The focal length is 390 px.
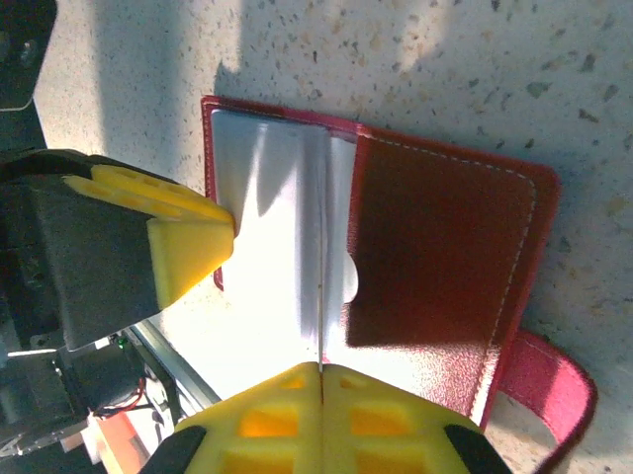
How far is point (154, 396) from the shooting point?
1.436 feet

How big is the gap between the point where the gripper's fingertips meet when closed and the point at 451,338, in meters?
0.040

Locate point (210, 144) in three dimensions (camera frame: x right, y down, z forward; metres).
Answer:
(-0.050, -0.045, 0.180)

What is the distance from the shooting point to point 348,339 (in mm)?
144

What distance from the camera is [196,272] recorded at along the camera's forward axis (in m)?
0.150

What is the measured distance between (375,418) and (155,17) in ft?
0.722

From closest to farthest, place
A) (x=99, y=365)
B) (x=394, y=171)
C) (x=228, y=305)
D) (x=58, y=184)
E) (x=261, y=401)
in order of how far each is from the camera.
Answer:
1. (x=261, y=401)
2. (x=394, y=171)
3. (x=58, y=184)
4. (x=228, y=305)
5. (x=99, y=365)

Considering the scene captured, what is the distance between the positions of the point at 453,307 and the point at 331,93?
0.255 feet

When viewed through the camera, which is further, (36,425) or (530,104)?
(36,425)

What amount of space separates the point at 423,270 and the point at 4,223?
0.131 meters

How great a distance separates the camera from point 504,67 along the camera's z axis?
0.088 m

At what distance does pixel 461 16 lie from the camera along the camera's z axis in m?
0.091

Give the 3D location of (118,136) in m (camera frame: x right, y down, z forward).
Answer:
(-0.156, -0.081, 0.300)

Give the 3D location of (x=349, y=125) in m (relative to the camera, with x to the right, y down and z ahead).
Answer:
(0.010, -0.036, 0.120)

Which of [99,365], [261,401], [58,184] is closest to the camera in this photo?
[261,401]

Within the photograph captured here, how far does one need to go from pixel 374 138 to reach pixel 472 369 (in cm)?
7.0

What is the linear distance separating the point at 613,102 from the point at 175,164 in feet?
0.709

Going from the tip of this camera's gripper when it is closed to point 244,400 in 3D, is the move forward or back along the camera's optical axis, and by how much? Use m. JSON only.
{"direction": "back", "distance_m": 0.021}

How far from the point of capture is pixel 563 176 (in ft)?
0.279

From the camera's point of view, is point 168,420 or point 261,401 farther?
point 168,420

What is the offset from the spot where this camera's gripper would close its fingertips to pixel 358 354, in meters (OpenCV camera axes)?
(0.014, 0.007, 0.050)

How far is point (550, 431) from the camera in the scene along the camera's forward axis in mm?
100

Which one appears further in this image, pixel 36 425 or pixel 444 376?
pixel 36 425

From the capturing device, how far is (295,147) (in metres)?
0.129

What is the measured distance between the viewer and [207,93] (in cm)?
18.5

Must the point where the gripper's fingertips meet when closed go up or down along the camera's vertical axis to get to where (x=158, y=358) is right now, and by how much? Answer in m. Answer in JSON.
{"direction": "down", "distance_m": 0.091}

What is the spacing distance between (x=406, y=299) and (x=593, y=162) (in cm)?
5.9
